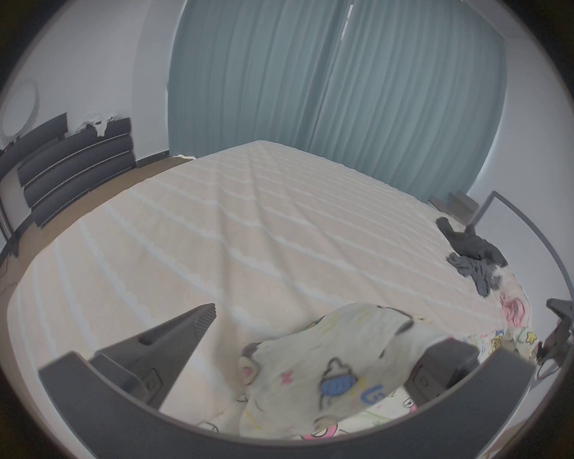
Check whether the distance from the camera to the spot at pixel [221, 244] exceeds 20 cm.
yes
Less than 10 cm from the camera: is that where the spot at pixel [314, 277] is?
no
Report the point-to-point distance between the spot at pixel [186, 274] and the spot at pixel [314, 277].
Roughly 18.8 cm in a straight line.
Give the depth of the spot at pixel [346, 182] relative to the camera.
I'd estimate 68.2 cm.
